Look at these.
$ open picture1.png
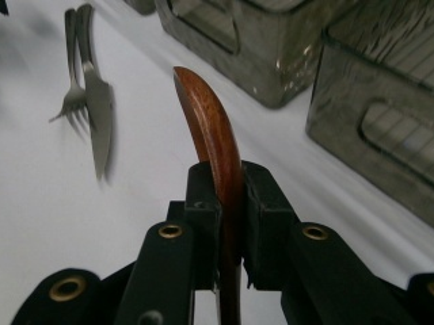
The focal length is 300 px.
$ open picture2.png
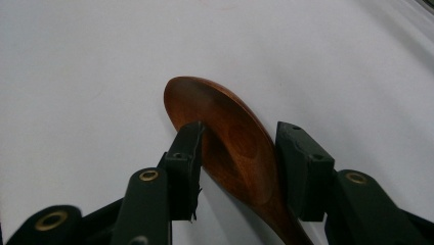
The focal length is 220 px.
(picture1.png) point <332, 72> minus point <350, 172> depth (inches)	-1.4
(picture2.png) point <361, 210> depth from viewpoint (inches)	2.1
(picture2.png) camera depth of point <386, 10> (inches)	5.2
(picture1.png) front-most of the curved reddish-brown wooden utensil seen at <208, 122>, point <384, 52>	curved reddish-brown wooden utensil seen at <208, 122>
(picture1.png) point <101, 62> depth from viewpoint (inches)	10.6
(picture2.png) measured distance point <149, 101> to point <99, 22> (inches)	3.0
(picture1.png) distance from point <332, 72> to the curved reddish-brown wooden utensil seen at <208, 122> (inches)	3.6
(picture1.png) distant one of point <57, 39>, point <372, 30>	point <57, 39>
